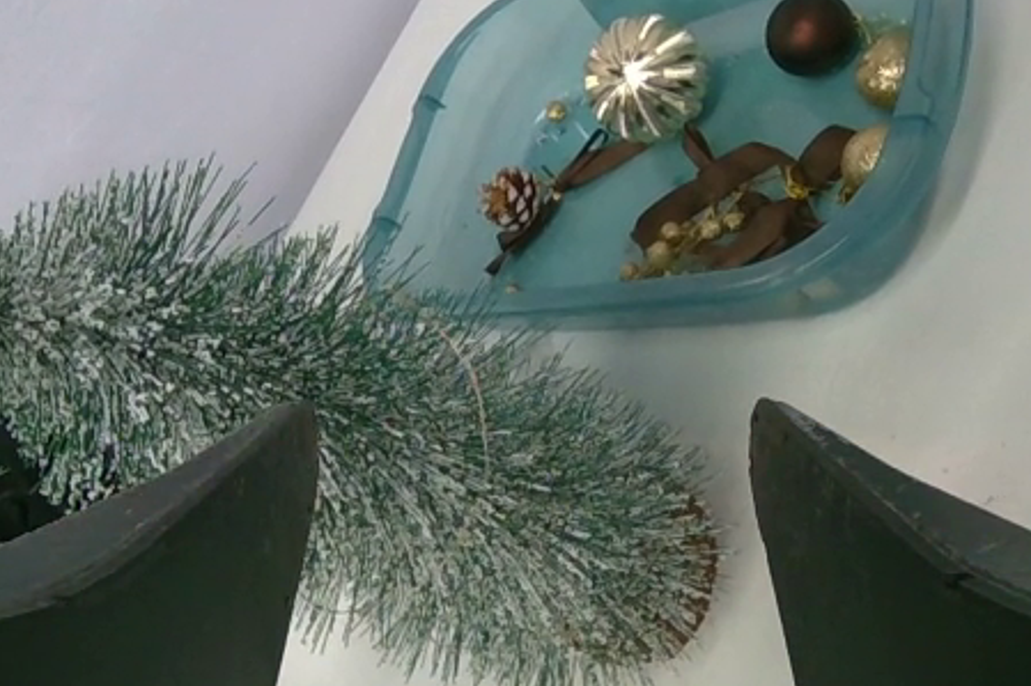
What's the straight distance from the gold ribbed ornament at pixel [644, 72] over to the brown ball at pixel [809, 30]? 3.7in.
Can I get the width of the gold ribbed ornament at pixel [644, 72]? 2.8in.
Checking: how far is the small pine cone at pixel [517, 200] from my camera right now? 23.6in.
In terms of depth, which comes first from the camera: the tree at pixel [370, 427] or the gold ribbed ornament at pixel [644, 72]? The tree.
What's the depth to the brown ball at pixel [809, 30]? 18.9in.
